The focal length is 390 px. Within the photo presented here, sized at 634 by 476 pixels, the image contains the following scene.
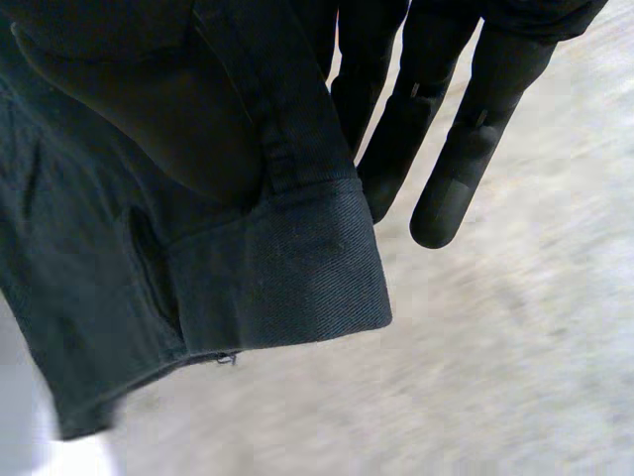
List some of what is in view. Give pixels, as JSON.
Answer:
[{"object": "garment", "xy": [199, 228]}]

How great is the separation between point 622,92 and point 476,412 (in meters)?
0.414

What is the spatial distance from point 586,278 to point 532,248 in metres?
0.072

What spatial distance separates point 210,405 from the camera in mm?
486

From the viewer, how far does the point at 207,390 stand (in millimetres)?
490

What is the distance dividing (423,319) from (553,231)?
7.31 inches

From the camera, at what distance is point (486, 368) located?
1.531 ft

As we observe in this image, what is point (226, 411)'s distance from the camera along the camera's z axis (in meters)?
0.484

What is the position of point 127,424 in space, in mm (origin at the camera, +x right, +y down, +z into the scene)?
(-233, 238, 483)

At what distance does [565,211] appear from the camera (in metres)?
0.458

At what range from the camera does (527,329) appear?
0.463m

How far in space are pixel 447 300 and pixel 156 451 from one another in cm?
40.3

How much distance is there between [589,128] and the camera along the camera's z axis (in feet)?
1.494

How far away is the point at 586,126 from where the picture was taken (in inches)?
17.94

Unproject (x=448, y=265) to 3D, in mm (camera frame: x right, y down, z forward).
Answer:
(164, 37, 474)
